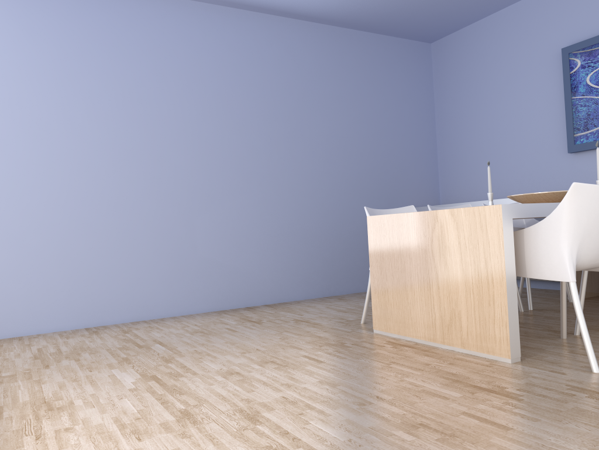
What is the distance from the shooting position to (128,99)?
4.20 m

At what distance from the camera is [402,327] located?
9.74 feet

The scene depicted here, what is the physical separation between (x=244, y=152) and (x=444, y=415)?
11.0ft

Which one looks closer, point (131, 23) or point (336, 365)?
point (336, 365)

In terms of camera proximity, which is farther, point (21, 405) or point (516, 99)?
point (516, 99)

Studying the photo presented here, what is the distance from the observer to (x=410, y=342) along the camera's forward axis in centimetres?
287

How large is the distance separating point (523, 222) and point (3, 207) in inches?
157

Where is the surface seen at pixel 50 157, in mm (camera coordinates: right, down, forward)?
(-1874, -503, 3896)

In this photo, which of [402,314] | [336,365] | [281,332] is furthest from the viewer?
[281,332]

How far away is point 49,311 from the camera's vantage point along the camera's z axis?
3.85 meters

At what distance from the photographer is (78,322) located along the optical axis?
3.94 metres

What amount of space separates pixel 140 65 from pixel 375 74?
2.45m

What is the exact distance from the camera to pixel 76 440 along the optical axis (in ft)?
5.57

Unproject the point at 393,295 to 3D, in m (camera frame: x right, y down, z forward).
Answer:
(0.55, 0.41, 3.02)

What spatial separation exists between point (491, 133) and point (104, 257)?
383cm

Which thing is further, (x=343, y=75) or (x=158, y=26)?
(x=343, y=75)

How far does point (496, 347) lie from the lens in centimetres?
240

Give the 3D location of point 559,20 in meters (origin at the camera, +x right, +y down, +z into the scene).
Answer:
(2.28, -1.79, 4.54)

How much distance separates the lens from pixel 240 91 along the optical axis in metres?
4.69

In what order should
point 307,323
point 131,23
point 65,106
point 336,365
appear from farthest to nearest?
1. point 131,23
2. point 65,106
3. point 307,323
4. point 336,365

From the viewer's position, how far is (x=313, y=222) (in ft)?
16.5

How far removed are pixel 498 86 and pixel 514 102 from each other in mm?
260

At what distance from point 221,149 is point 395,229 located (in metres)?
2.14
